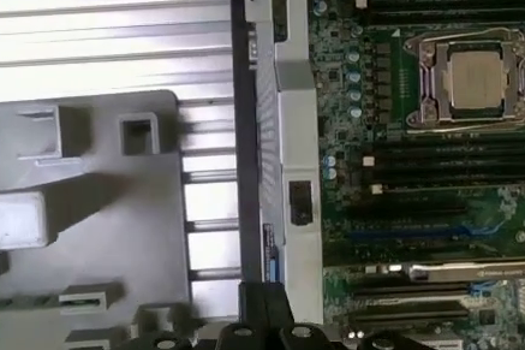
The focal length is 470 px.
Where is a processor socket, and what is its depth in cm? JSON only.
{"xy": [473, 79], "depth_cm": 35.2}
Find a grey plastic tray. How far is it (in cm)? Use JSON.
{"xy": [47, 205], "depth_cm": 23.8}
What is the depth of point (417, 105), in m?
0.36
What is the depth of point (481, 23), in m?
0.36
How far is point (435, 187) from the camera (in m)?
0.36
